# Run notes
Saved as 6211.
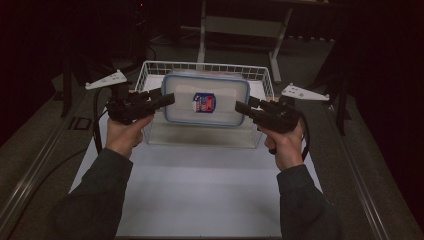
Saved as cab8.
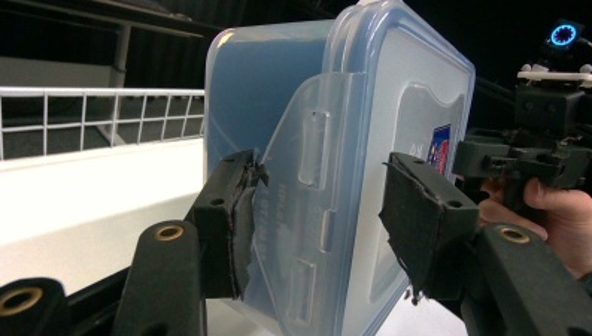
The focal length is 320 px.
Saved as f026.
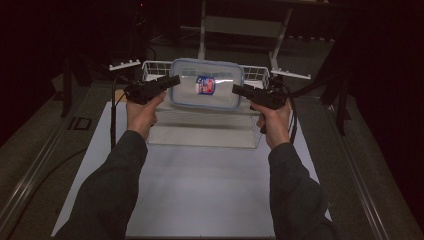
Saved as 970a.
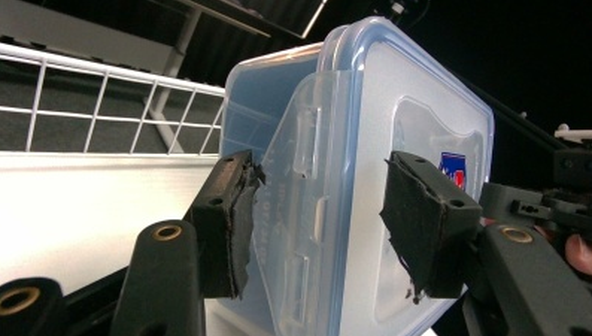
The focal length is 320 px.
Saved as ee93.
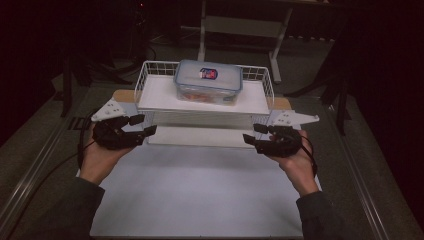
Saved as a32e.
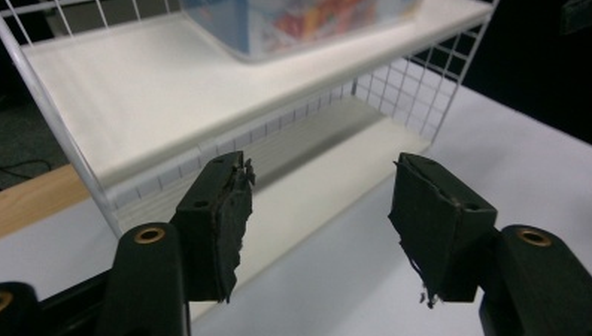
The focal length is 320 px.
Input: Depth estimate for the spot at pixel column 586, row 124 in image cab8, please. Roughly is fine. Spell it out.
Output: twenty-six centimetres
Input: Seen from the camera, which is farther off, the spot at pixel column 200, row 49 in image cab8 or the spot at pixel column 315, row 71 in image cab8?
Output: the spot at pixel column 200, row 49 in image cab8
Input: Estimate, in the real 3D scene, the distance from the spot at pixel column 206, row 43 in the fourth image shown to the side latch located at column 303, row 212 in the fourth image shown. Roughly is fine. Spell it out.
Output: two hundred seven centimetres
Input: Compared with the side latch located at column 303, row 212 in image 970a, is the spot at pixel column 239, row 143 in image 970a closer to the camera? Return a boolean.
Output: false
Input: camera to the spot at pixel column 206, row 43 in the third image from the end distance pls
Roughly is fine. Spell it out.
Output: one hundred ninety-five centimetres
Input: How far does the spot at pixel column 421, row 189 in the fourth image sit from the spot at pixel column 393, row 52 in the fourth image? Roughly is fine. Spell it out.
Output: six centimetres
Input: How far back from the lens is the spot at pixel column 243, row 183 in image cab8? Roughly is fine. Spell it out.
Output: nine centimetres
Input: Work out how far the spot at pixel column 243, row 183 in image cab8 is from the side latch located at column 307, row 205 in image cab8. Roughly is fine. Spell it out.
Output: two centimetres
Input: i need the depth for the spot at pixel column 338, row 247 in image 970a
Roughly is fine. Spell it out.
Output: ten centimetres
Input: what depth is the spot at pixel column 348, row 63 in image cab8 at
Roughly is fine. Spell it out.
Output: nine centimetres
